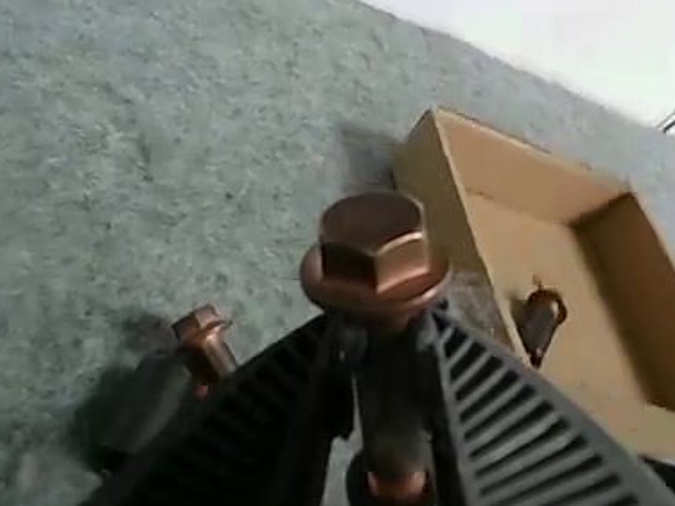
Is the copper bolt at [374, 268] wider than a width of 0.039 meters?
no
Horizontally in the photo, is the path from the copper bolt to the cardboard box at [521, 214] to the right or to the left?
right
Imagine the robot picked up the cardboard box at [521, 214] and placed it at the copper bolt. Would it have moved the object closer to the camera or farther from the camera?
closer
